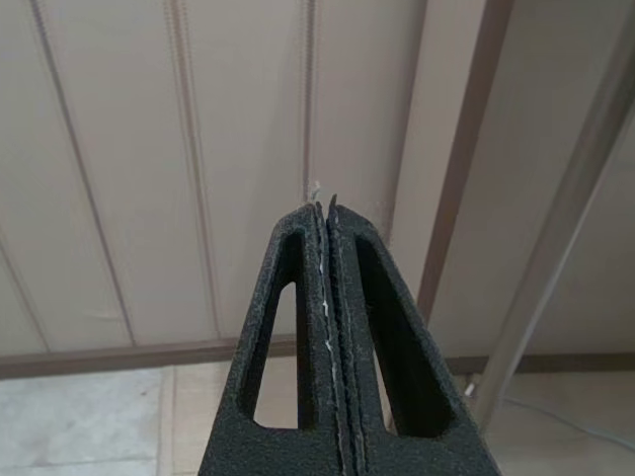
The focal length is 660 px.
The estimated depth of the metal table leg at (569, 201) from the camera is 483 mm.
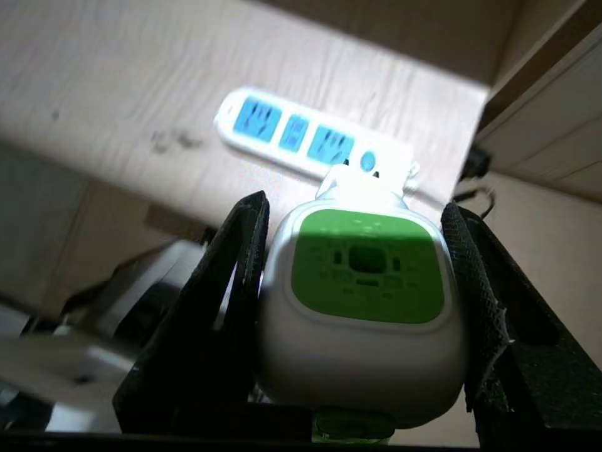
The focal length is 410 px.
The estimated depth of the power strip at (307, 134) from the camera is 343 mm.
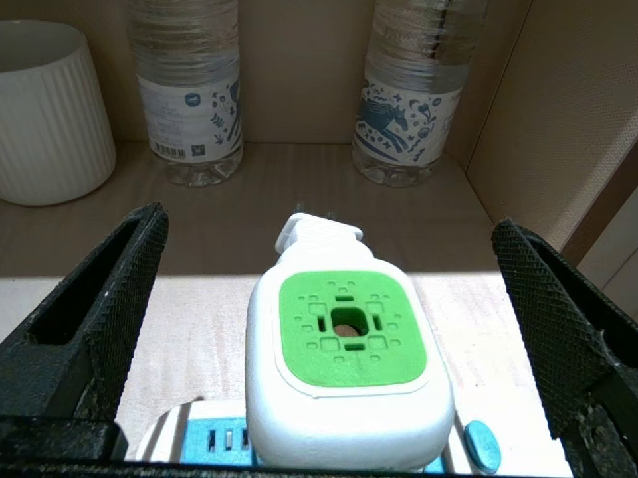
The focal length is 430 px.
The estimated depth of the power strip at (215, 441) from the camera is 153 mm.
